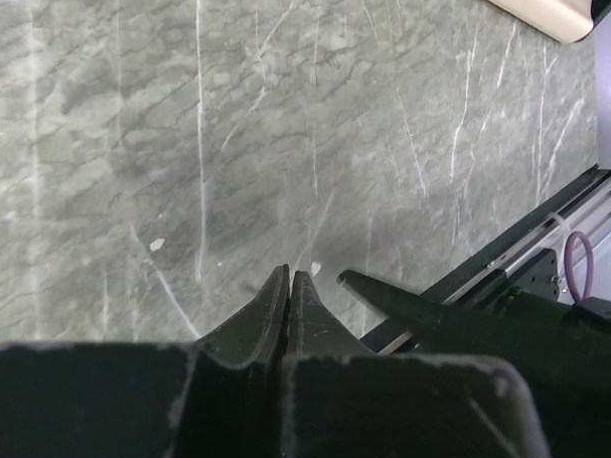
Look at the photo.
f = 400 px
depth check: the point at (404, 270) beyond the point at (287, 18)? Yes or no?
yes
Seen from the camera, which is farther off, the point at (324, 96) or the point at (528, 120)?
point at (528, 120)
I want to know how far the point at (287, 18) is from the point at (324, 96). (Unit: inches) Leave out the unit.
2.0
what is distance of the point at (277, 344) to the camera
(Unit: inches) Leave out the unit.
3.2
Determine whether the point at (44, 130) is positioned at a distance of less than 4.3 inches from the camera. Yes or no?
no
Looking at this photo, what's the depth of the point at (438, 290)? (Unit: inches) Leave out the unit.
13.7
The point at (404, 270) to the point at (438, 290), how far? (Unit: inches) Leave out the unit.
2.0
